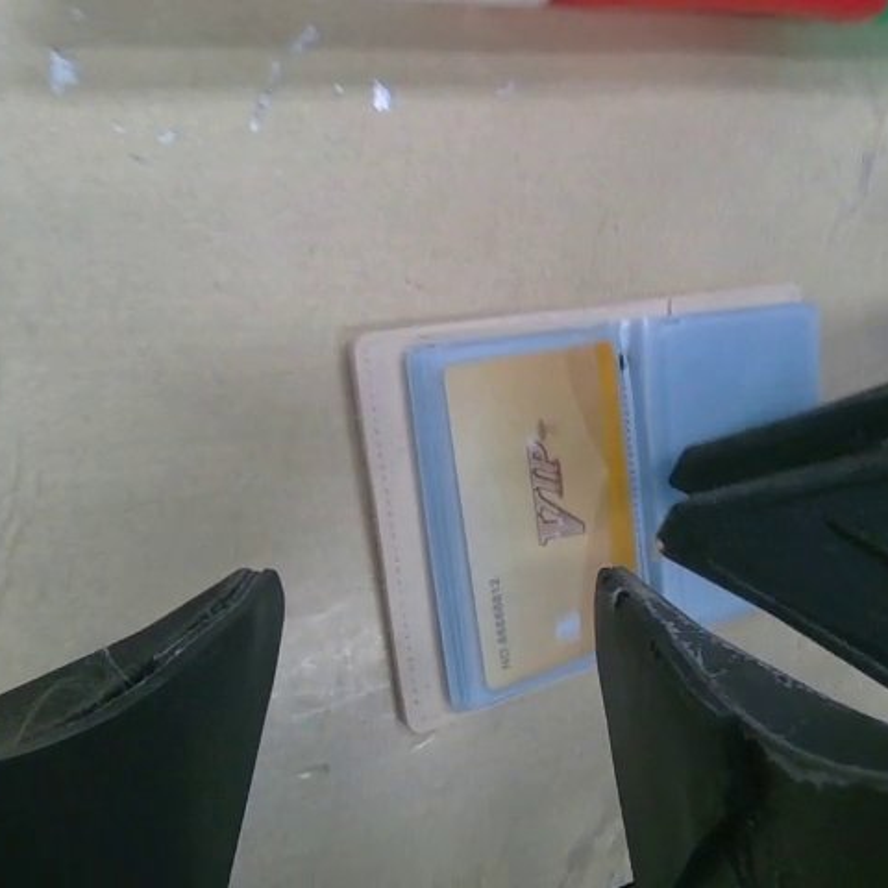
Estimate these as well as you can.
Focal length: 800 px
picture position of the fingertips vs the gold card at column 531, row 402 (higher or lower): Lower.
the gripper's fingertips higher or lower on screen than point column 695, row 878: Higher.
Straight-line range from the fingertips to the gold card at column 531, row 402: 7.5 cm.
